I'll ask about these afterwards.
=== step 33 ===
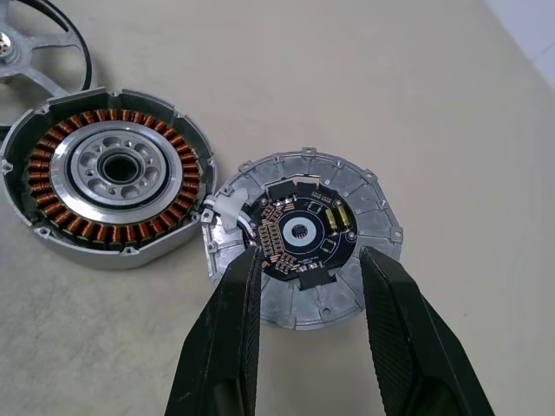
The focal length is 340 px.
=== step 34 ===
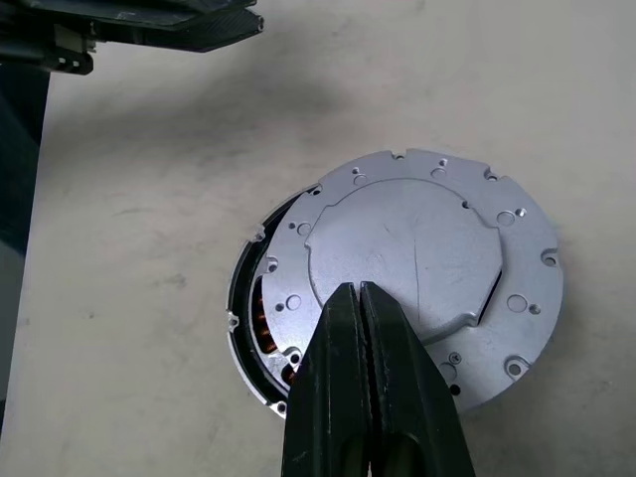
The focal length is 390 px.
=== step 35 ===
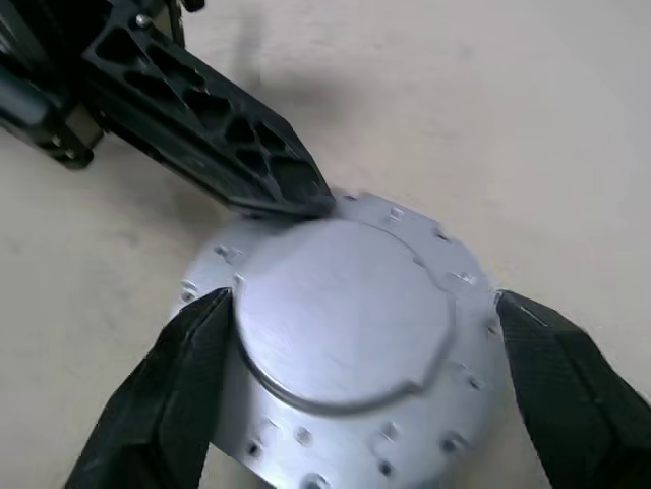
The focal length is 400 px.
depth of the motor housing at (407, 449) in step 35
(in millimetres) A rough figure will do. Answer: Looks like 81 mm.
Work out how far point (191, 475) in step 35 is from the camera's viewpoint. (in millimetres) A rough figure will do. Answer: Maybe 70 mm.
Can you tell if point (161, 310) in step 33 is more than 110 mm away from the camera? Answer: Yes
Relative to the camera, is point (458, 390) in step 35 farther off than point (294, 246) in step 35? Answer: No
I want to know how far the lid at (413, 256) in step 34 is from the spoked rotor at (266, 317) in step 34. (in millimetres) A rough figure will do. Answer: My estimate is 44 mm.
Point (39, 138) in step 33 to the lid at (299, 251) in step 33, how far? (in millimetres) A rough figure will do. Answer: About 131 mm apart.
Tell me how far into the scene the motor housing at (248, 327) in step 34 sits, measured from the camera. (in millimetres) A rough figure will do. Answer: Estimated at 117 mm.
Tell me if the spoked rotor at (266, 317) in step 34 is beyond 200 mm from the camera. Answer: No
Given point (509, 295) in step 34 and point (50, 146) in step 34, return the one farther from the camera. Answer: Point (50, 146) in step 34 is the more distant one.
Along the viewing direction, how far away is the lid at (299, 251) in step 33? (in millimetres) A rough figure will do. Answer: Estimated at 142 mm.
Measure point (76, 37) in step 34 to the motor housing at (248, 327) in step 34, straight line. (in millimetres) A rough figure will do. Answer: Roughly 125 mm in a straight line.
